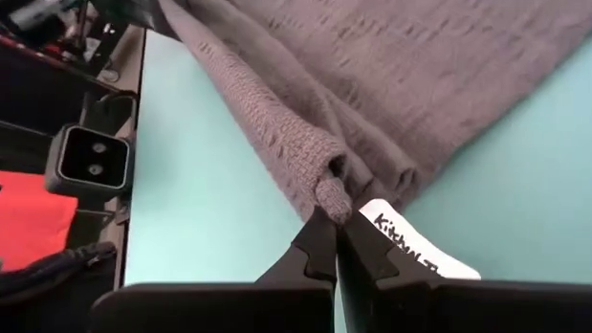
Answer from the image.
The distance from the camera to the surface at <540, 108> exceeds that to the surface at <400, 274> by 1.9 in.
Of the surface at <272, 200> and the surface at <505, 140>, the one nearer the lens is the surface at <505, 140>.
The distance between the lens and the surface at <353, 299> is 3.0 in.
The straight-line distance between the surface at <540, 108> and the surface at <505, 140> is 0.6 in.
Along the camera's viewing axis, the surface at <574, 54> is 4.3 in out.
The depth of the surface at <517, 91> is 4.5 in.
